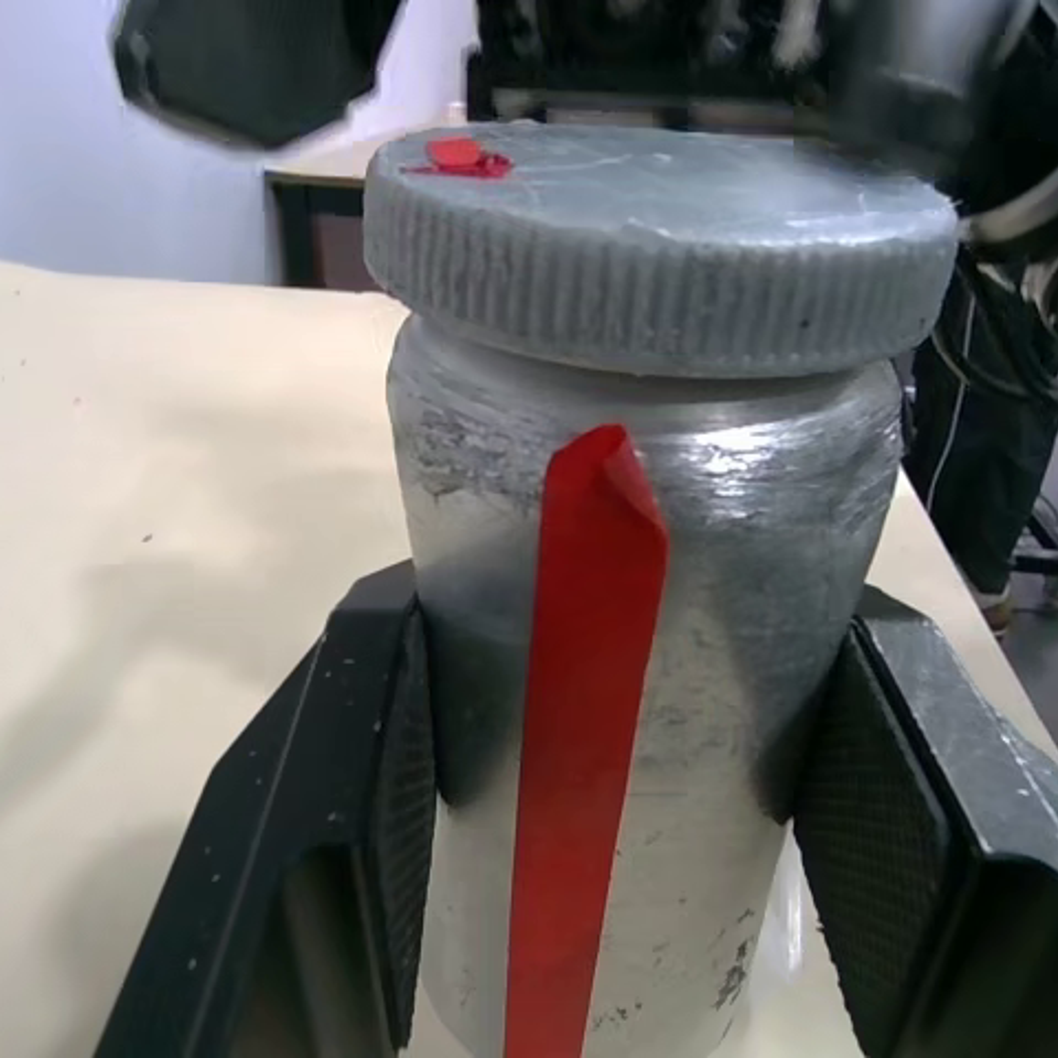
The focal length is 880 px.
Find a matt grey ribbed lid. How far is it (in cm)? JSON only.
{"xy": [662, 241], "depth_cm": 5.6}
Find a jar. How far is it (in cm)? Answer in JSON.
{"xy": [635, 730], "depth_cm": 7.0}
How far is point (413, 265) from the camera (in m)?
0.063
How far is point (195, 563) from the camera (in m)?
0.339
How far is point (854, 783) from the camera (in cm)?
7.3
